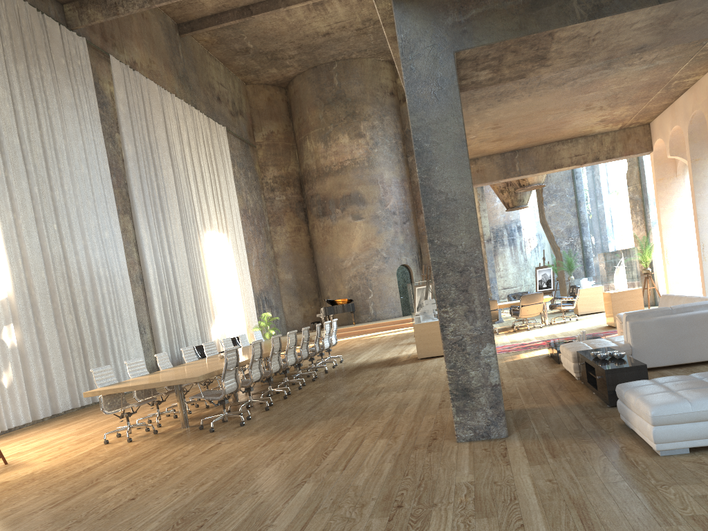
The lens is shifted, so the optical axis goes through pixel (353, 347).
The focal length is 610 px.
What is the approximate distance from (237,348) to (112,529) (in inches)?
153

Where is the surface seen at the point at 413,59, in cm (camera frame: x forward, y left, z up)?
(508, -50, 241)

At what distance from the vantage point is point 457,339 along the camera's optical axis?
5.25 meters

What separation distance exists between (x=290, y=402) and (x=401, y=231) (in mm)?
18900

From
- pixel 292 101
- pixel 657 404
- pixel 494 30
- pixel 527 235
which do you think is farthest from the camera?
pixel 292 101

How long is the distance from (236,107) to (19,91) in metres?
14.0

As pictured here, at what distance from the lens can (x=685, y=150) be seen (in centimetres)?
1085

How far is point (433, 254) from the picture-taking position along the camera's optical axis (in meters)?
5.21

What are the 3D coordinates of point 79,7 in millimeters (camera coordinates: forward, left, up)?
(14327, 6464, 8010)

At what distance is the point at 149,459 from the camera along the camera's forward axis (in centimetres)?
670

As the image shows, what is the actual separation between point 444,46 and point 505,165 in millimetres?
7750

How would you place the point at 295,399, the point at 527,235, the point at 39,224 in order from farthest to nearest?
the point at 527,235 > the point at 39,224 > the point at 295,399

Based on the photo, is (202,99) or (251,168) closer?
(202,99)

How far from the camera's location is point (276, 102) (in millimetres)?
27648

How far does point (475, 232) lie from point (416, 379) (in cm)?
461

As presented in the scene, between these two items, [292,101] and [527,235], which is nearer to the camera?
[527,235]

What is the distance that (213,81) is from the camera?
76.2ft

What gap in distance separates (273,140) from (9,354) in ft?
63.0

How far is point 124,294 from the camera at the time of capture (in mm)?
14965

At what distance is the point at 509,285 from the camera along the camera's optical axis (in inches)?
1006

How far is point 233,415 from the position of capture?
794 cm

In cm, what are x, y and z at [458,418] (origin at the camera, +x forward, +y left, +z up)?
(532, -91, -62)

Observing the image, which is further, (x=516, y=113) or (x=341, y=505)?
(x=516, y=113)
